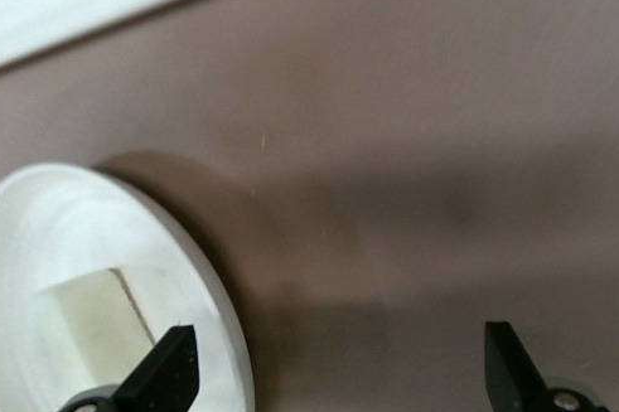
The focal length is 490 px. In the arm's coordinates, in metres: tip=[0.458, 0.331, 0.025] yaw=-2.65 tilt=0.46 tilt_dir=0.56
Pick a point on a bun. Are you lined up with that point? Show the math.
Bun: pixel (87, 324)
Spot straight below the gripper: (380, 297)
Error right in the picture ≈ -0.134 m
Error up in the picture ≈ -0.025 m
Picture right, in the arm's axes = (cos(yaw), sin(yaw)) = (cos(-2.65), sin(-2.65)) = (-0.882, -0.472)
Picture up, in the arm's axes = (-sin(yaw), cos(yaw)) = (0.472, -0.882)
Move = error right × picture right + error up × picture up = -0.134 × (-0.882, -0.472) + (-0.025) × (0.472, -0.882) = (0.106, 0.085) m
Goal = tip + move = (0.458, 0.331) + (0.106, 0.085) = (0.564, 0.416) m
Length of the move = √(0.106² + 0.085²) = 0.136 m
Lined up (within 0.02 m)? 0.136 ≥ 0.02, so no
